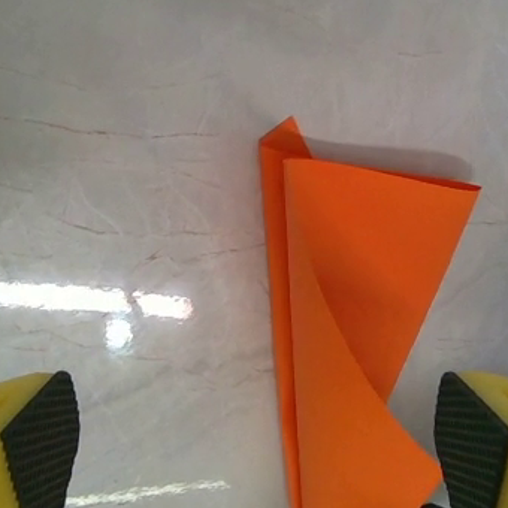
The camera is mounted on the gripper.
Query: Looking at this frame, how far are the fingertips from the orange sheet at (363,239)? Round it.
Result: About 9 cm straight-line.
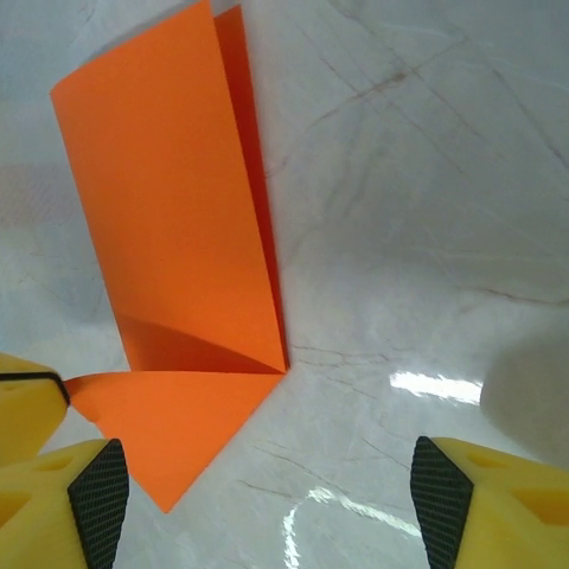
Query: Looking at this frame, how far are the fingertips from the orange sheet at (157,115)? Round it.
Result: About 11 cm straight-line.
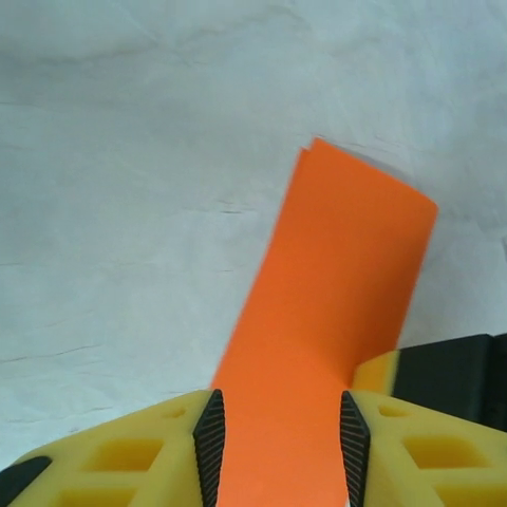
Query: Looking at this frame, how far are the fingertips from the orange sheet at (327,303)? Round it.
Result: About 14 cm straight-line.
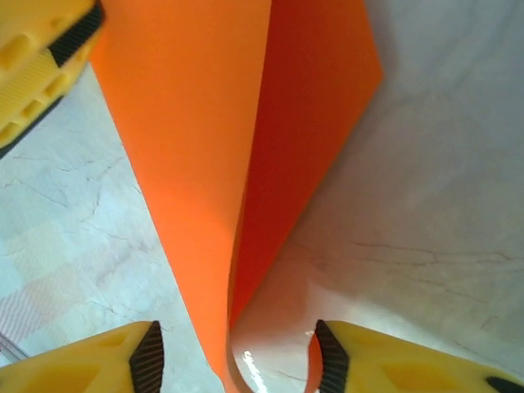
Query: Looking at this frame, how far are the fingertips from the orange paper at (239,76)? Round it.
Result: About 7 cm straight-line.
